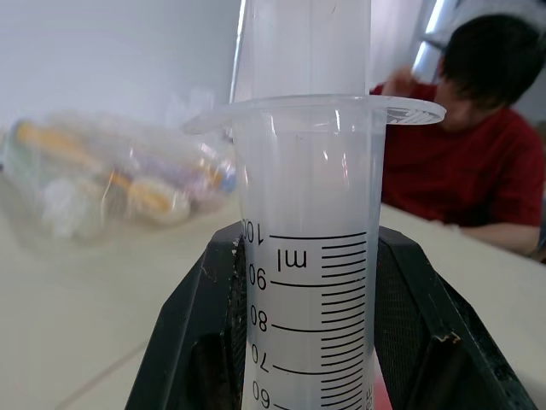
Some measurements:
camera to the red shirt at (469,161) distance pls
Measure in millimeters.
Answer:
857mm
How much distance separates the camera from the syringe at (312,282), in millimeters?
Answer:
74mm
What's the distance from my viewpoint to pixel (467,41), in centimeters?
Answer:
84.3cm
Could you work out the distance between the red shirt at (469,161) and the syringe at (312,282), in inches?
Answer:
36.9in
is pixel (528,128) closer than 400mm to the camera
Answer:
No
